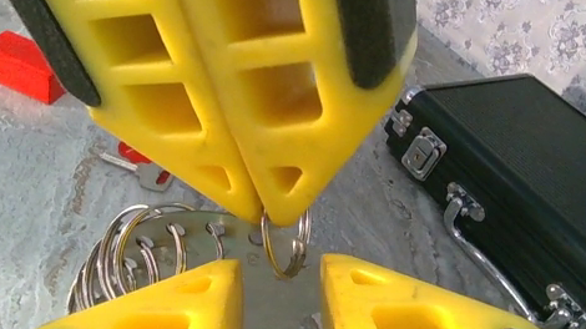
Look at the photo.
What is the depth gap between the gripper fingertips and the red block at x=14, y=61, along the approach direction only? Measure in cm. Approximately 26.2cm.
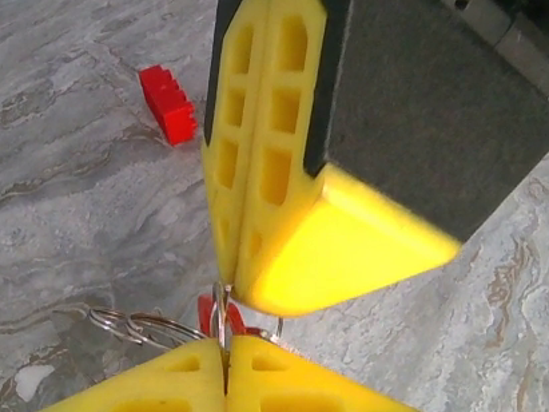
What is the depth gap between the gripper fingertips and the red block at x=168, y=103, along the approach direction only? Measure in cm. Approximately 30.4cm.
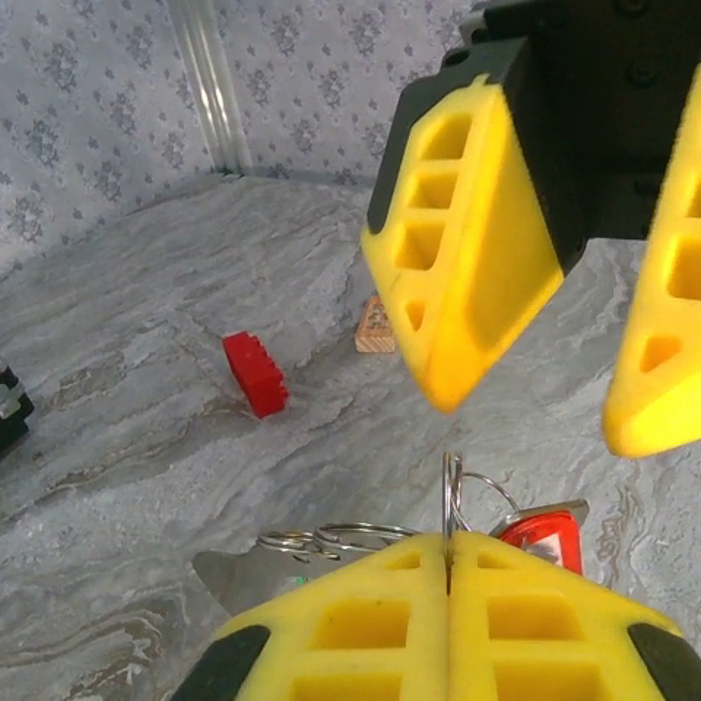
What is the depth gap between the gripper fingertips and the red block at x=256, y=371, along the approach direction only? Measure in cm. Approximately 27.3cm.
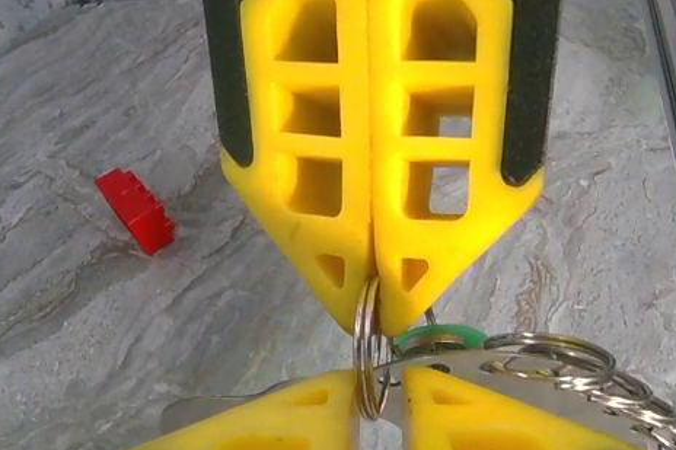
What is the depth gap between the gripper fingertips and the red block, along the approach direction only? Measure in cm. Approximately 24.8cm.
